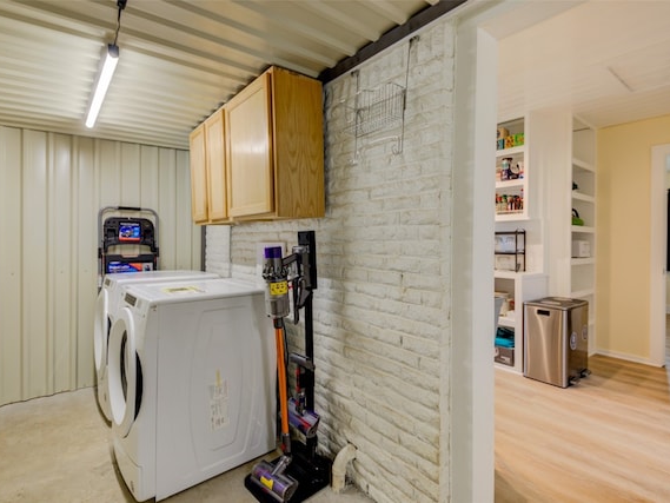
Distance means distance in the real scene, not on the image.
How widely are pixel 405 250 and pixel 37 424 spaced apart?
3147 mm

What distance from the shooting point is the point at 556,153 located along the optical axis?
3.95 meters

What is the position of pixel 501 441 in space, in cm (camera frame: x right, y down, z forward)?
(116, 133, 250)

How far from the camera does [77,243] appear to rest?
11.0ft

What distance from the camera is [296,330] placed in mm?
2620

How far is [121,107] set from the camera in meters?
2.70

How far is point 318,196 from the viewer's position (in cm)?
216

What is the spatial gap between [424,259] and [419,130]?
2.03ft

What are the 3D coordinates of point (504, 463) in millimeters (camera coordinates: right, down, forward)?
(1069, 1341, 2258)

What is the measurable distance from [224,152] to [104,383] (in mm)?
1955

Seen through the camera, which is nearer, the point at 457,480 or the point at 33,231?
the point at 457,480

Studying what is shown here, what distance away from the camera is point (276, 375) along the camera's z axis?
2429 mm

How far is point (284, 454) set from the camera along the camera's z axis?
2051mm

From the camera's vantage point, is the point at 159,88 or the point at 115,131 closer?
the point at 159,88

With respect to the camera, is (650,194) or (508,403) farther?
(650,194)

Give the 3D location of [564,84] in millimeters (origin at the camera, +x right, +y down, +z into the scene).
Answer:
(1956, -1428, 3061)

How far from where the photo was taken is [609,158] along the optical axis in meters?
4.32

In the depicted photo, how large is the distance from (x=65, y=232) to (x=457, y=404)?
364 centimetres

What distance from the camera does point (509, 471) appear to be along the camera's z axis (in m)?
2.18

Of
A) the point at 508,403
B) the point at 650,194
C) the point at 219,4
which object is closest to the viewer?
the point at 219,4

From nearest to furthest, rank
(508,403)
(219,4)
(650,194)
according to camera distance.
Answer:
1. (219,4)
2. (508,403)
3. (650,194)

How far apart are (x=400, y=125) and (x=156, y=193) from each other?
3.04m

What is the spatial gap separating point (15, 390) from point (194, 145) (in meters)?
2.69
